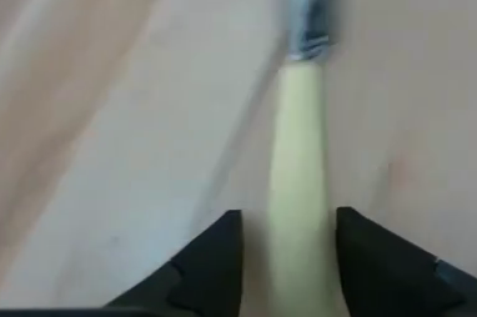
[INFO] jaw tip to the knife at pixel [301, 167] distance (mm): 21
